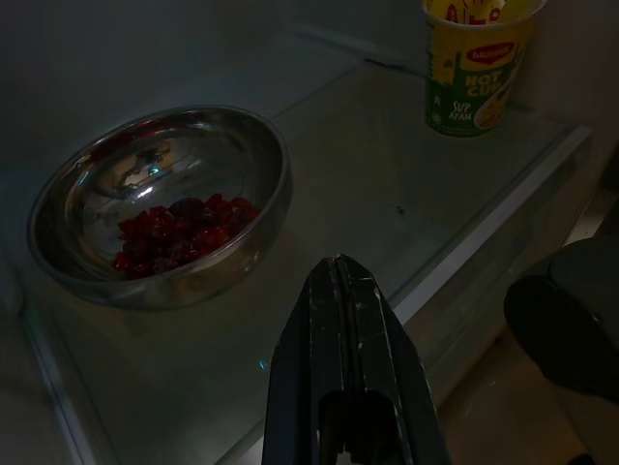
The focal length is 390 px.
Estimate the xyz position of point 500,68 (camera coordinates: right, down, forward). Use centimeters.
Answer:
(14.5, -12.4, 29.4)

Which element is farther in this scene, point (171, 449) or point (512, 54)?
point (512, 54)

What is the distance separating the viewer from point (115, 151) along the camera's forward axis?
0.293 meters

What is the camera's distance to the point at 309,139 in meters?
0.400

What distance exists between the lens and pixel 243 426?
0.234 metres

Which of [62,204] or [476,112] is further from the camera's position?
[476,112]

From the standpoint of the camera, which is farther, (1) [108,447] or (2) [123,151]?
(2) [123,151]

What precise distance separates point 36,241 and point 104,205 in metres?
0.059

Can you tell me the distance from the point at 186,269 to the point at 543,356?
0.252 metres

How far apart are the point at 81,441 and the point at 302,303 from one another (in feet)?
0.761

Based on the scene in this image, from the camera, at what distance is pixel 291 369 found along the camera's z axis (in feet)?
0.236

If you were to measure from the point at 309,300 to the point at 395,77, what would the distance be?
42.2 centimetres

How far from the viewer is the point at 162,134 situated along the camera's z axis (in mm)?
302

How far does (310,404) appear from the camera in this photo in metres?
0.065

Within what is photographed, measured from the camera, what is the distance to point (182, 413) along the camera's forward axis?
244mm

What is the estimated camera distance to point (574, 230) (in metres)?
0.447

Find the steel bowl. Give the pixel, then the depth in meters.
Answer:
[160, 199], 0.307 meters

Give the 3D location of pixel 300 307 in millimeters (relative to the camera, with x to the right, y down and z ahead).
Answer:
(-2, 17, 85)
